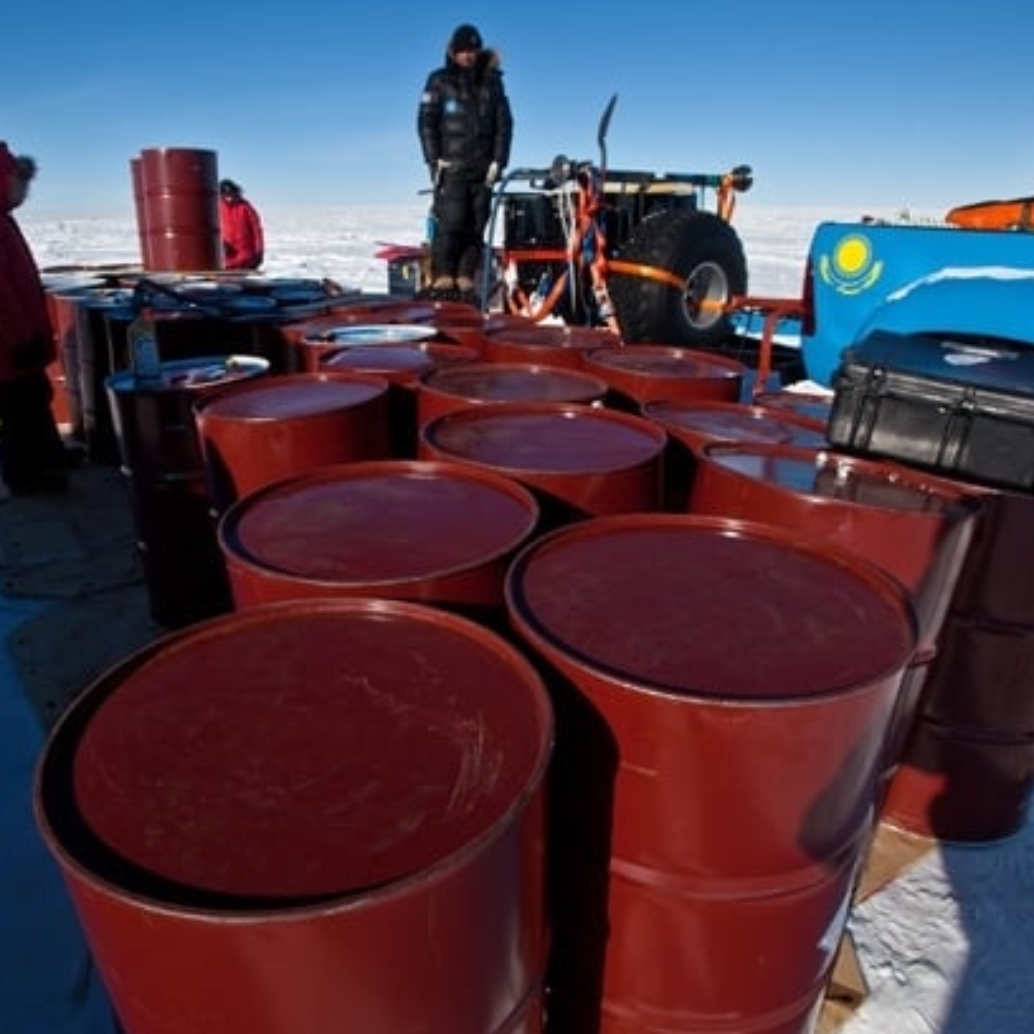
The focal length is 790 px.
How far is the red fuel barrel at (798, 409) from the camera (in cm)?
352.9
